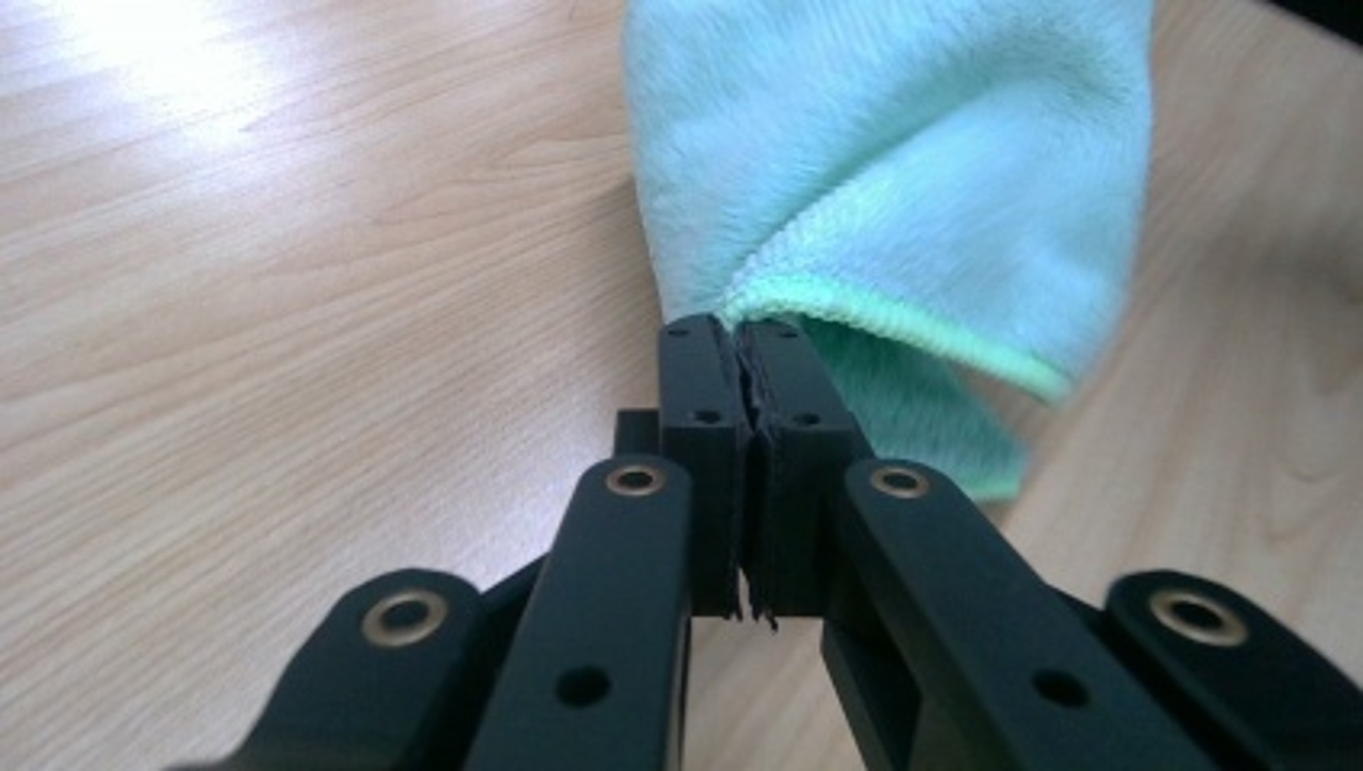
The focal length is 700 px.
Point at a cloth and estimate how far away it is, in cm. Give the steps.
Position in the image: (892, 146)
Endpoints: (650, 248), (1133, 248)
Apparent size = 1133 - 650 = 483 px
Actual size ≈ 10.5 cm
Distance from the camera = focal length * actual size / apparent size = 700 * 10.5 / 483 = 15.2 cm
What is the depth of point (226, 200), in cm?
19.0
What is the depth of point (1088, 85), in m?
0.138
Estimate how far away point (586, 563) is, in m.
0.062
